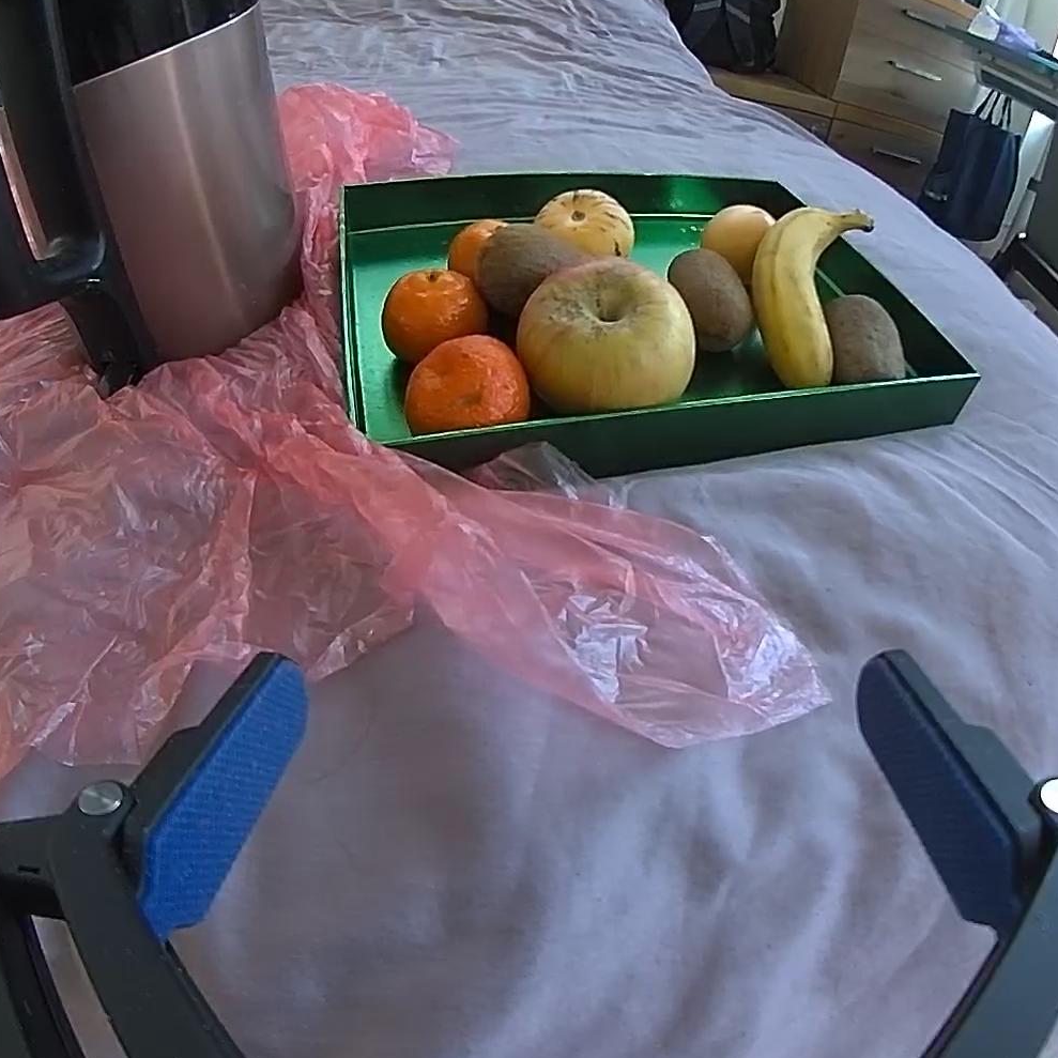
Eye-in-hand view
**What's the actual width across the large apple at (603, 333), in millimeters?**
65

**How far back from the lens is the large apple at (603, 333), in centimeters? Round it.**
23

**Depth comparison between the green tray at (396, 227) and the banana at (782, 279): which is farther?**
green tray

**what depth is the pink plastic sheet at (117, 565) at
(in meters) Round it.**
0.17

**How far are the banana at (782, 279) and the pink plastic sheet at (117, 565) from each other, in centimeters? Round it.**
30

